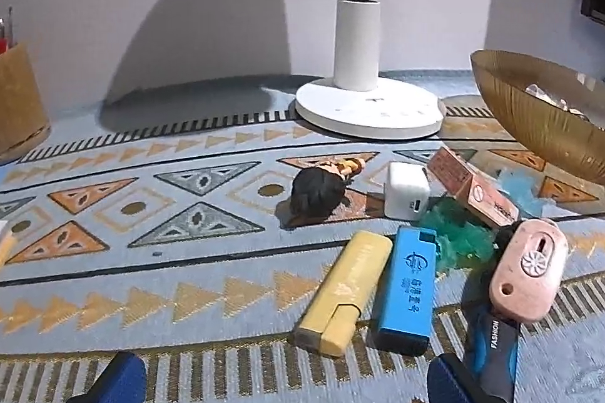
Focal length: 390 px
Horizontal position check: is the black figurine right or left of the dark strip marked FASHION in the image?
left
What horizontal direction, left or right, takes the dark strip marked FASHION to the yellow lighter seen at column 344, row 293 in this picture?
left
To reach the dark strip marked FASHION, does the blue lighter seen at column 406, row 299 need to go left or right, judging by the image?
right
The black figurine is where the pink oval gadget has to end up. Which way does it move, left or right?
left
From the viewpoint of the camera, is the small orange carton seen at column 478, row 187 to the right or left of the yellow lighter seen at column 344, row 293?
right
The pink oval gadget is the destination. Which way should the white charger cube seen at column 406, row 193 be pushed: left or right?
right
is the black figurine closer to the camera than the dark strip marked FASHION or farther? one word please
farther
Looking at the picture, is the dark strip marked FASHION down or up from the small orange carton seen at column 478, row 187? Just say which.
down
